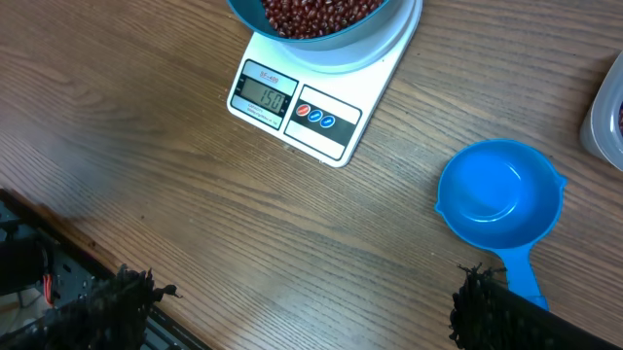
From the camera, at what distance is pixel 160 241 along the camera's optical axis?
15.75 inches

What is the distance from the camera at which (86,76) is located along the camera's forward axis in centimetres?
44.1

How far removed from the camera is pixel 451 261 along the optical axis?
0.985ft

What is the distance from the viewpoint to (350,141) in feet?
1.022

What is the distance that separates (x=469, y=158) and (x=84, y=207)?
48.7 cm

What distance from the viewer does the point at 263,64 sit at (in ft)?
1.110

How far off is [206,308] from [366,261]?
8.02 inches

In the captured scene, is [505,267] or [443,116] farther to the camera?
[443,116]

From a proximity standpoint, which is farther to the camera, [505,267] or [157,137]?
[157,137]

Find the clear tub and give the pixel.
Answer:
(612, 108)

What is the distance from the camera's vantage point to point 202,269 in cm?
38.1

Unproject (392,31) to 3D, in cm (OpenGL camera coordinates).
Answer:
(7.5, 12.7, -28.0)

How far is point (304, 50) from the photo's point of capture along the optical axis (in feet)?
0.967

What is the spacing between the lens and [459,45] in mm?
300

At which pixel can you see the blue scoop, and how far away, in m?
[501, 199], 0.283 m

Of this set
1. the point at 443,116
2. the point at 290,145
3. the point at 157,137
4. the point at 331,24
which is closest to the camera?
the point at 331,24

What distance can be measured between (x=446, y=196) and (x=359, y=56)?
0.147m

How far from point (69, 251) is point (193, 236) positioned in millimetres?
182

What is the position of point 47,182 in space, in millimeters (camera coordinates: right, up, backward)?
(-386, -13, -462)
